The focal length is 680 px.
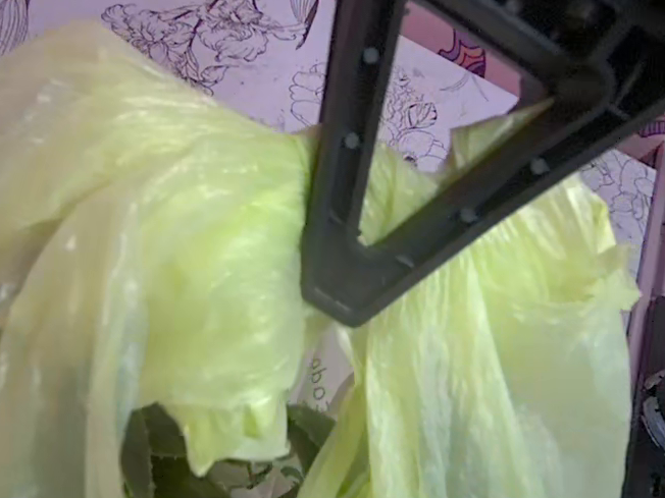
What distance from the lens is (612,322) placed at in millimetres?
159

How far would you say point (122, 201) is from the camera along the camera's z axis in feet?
0.41

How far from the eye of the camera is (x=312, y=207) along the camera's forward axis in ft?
0.43

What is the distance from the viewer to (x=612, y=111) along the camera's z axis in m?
0.12

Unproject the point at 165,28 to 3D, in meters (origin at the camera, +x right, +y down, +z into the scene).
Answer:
(-0.152, -0.189, 0.599)

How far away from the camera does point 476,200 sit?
0.429 ft

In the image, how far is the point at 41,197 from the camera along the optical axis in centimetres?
13.0

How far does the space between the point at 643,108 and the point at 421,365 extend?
0.06 m

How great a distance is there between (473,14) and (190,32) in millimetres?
532

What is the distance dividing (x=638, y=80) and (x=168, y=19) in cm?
55.8

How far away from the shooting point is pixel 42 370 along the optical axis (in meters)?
0.12

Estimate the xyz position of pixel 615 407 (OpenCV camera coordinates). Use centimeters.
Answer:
(6.2, 3.2, 15.9)

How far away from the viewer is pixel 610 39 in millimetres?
114

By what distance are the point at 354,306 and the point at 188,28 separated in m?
0.53

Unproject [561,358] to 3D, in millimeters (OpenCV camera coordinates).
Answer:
(50, 22, 155)

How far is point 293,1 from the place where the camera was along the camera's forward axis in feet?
2.23
